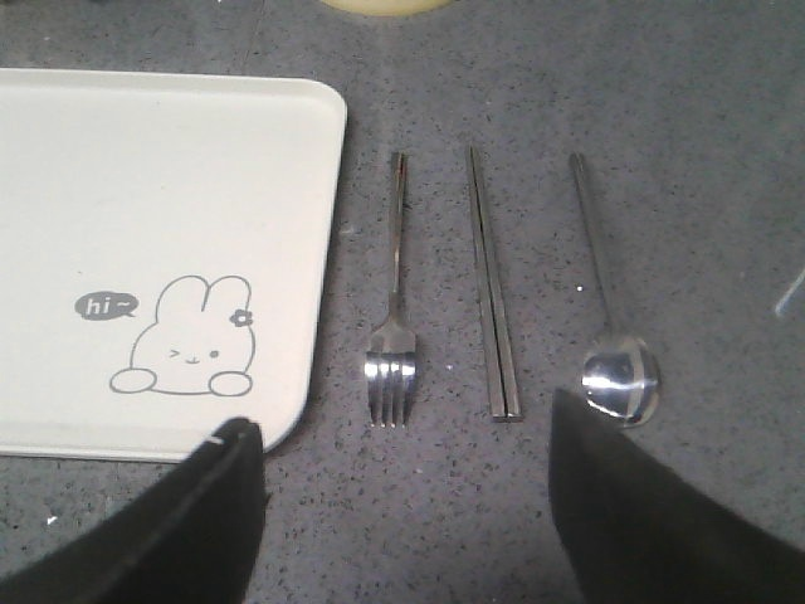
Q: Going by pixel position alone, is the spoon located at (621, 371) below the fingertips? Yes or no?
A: no
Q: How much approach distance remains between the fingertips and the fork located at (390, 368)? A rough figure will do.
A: approx. 17 centimetres
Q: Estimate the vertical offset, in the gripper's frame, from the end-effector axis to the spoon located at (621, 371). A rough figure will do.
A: down: 7 centimetres
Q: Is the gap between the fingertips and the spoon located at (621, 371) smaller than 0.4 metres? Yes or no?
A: yes
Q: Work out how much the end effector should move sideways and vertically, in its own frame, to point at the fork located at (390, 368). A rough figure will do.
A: left: 1 centimetre and down: 7 centimetres
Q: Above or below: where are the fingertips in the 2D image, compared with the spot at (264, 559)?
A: above
